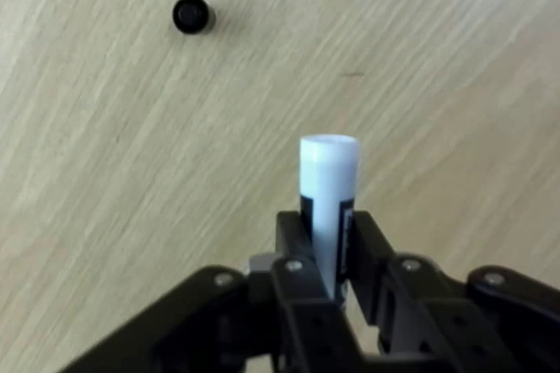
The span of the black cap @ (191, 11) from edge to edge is 2.0 centimetres.
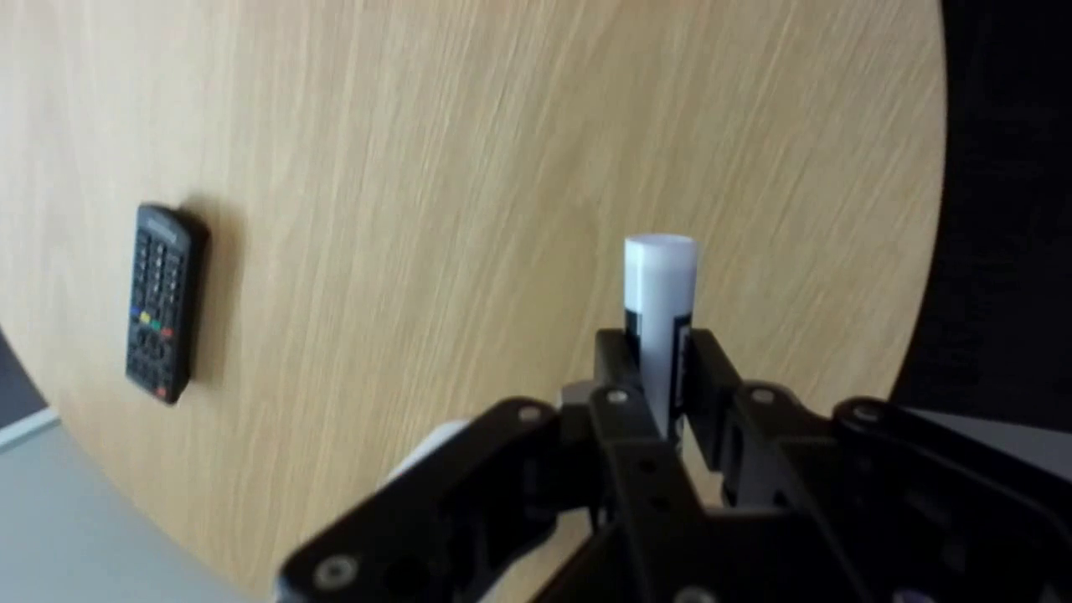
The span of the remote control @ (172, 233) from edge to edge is 4.8 centimetres.
